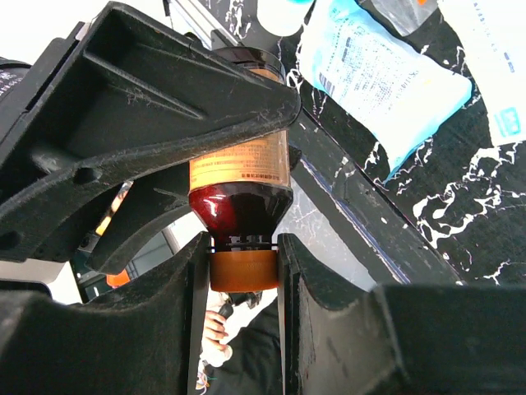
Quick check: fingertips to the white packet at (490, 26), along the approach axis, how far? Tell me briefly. The white packet at (490, 26) is 9.0 cm ahead.
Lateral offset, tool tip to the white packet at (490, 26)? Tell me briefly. Looks like 12.7 cm right.
